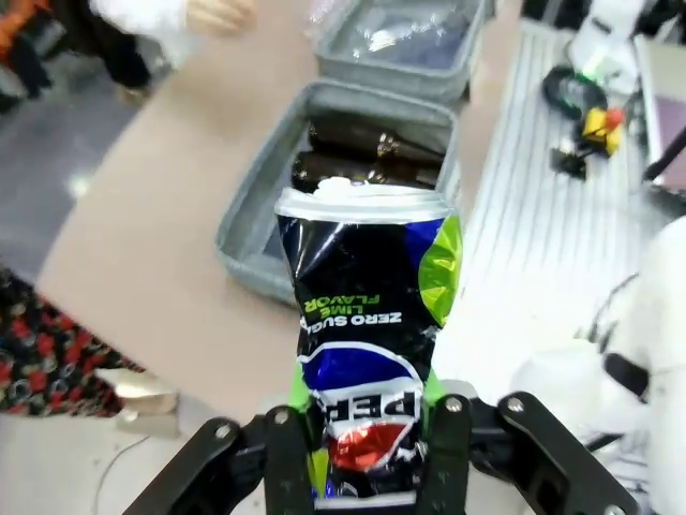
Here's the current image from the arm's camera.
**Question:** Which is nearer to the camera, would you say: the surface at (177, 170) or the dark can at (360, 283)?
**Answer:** The dark can at (360, 283) is closer to the camera.

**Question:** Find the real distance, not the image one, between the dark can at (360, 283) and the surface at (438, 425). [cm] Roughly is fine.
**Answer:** Looks like 4 cm.

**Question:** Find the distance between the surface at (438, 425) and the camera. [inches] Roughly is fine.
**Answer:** Somewhere near 4 in.

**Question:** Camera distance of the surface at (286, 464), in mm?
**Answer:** Somewhere near 86 mm.

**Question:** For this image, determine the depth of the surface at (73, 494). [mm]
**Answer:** The depth is 1098 mm.

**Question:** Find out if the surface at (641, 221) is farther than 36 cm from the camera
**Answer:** yep

